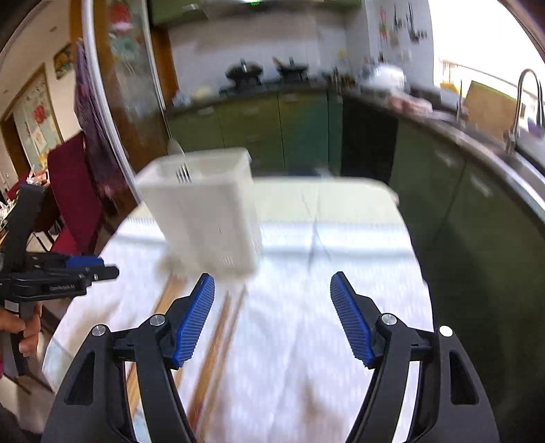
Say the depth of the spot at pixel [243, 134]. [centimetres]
About 157.6 cm
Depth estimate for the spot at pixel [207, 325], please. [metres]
About 0.238 m
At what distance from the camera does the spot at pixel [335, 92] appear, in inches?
About 50.1 in
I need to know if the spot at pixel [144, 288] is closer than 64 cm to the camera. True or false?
True
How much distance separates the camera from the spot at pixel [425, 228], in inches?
About 28.5 in
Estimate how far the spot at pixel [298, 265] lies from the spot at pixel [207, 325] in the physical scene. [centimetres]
About 14.8 cm
